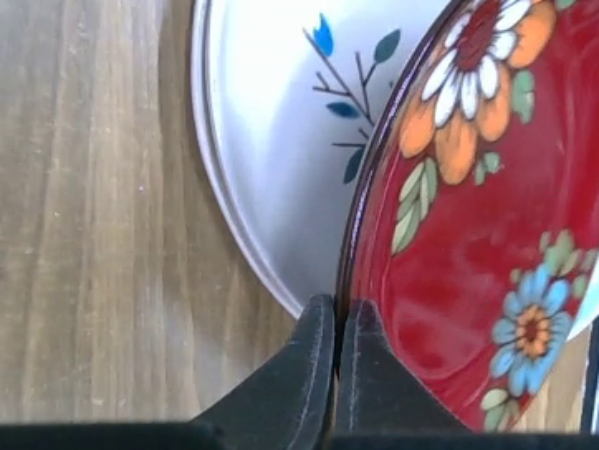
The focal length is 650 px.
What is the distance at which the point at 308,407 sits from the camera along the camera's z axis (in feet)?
0.28

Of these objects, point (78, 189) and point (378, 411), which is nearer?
point (378, 411)

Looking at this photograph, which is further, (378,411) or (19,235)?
(19,235)

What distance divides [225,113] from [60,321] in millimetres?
77

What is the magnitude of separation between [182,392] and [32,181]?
0.08m

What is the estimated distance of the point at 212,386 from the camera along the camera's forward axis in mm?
216

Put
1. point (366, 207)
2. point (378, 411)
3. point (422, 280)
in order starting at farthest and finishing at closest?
point (422, 280), point (366, 207), point (378, 411)

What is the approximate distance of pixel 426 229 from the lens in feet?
0.56

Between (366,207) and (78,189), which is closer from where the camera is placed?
(366,207)

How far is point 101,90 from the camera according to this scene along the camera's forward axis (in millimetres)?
193

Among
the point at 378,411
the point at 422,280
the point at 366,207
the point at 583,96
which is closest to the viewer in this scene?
the point at 378,411

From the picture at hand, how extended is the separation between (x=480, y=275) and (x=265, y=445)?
0.438ft

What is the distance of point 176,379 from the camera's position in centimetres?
21.1

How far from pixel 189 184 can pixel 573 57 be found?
123 mm

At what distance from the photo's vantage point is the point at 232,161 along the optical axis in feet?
0.63

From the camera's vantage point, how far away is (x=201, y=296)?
211mm

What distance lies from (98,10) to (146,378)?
4.32 inches

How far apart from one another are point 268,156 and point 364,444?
0.17 meters

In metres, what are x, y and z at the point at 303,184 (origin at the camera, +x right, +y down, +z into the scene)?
(0.002, -0.013, 0.203)

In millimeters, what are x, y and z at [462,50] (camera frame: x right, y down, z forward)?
(40, -43, 156)

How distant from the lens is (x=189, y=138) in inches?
8.06

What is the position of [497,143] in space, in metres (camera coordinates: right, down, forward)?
(0.056, -0.023, 0.180)

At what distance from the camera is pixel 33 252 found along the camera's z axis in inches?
7.50
